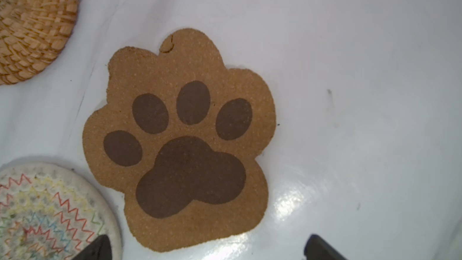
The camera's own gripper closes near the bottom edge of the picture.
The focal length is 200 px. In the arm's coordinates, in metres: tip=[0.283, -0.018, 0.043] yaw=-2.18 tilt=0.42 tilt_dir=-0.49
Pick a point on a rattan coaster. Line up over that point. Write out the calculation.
Rattan coaster: pixel (4, 11)
Where the gripper would land: (206, 216)
Gap right in the image ≈ -0.125 m
Gap up in the image ≈ 0.119 m
Image right, in the arm's axes = (cos(yaw), sin(yaw)) = (cos(-2.18), sin(-2.18)) = (-0.572, -0.820)
Image up, in the arm's axes = (-sin(yaw), cos(yaw)) = (0.820, -0.572)
Move = gap right × image right + gap up × image up = -0.125 × (-0.572, -0.820) + 0.119 × (0.820, -0.572) = (0.169, 0.034) m
Target = tip + move = (0.283, -0.018) + (0.169, 0.034) = (0.452, 0.016) m
Distance to move = √(0.169² + 0.034²) = 0.172 m
Lined up already (within 0.02 m)? 0.172 ≥ 0.02, so no
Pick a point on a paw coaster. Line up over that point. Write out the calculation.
Paw coaster: pixel (177, 136)
Where the gripper would land: (206, 216)
Gap right in the image ≈ -0.019 m
Gap up in the image ≈ 0.048 m
Image right, in the arm's axes = (cos(yaw), sin(yaw)) = (cos(-2.18), sin(-2.18)) = (-0.572, -0.820)
Image up, in the arm's axes = (-sin(yaw), cos(yaw)) = (0.820, -0.572)
Move = gap right × image right + gap up × image up = -0.019 × (-0.572, -0.820) + 0.048 × (0.820, -0.572) = (0.050, -0.012) m
Target = tip + move = (0.283, -0.018) + (0.050, -0.012) = (0.333, -0.030) m
Distance to move = √(0.050² + (-0.012)²) = 0.051 m
Lined up already (within 0.02 m)? 0.051 ≥ 0.02, so no
